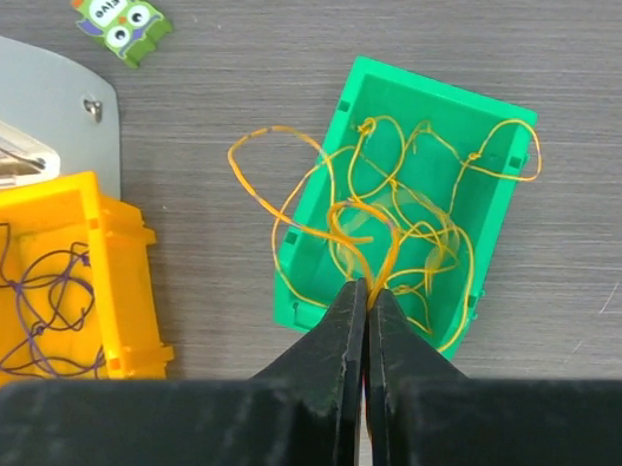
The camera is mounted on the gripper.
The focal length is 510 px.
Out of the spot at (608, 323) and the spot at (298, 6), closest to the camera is the spot at (608, 323).
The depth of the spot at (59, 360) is 15.9 in.
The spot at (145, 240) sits 15.5 in from the camera.
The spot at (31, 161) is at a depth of 14.4 in.
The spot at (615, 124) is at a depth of 14.4 in.
